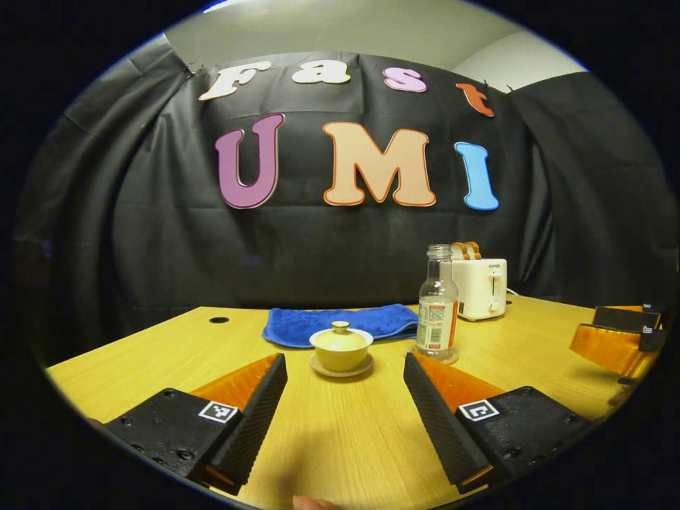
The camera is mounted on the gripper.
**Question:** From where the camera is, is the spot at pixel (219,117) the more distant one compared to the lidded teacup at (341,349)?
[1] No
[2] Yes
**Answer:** 2

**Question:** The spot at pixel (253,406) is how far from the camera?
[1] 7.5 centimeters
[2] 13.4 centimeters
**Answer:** 1

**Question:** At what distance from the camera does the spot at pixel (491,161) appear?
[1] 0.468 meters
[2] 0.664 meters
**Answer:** 2

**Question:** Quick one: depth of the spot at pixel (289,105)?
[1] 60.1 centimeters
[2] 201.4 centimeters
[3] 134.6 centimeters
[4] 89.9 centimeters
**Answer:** 1

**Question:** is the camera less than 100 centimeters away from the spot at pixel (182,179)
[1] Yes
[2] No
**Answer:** 1

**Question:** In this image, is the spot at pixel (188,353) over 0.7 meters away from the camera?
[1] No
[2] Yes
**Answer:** 1

